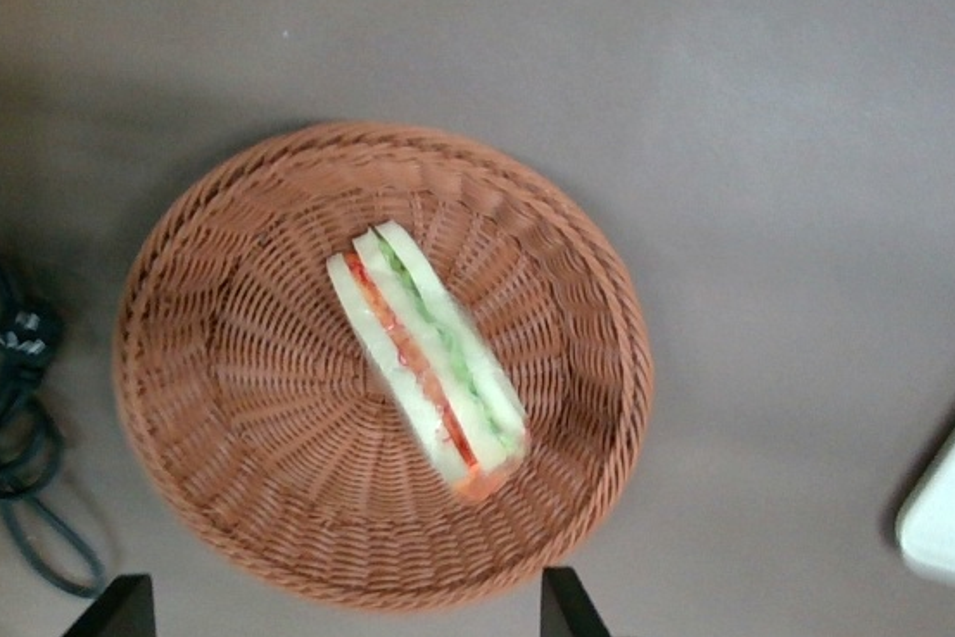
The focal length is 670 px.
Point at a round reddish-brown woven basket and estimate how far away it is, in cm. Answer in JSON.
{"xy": [196, 441], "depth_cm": 40.3}
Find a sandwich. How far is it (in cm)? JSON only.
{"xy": [427, 378], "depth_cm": 30.9}
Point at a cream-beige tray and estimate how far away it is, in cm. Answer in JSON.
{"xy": [954, 503], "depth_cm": 44.4}
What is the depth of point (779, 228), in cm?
38.3
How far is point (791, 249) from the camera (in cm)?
38.8
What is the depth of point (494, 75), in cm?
35.6
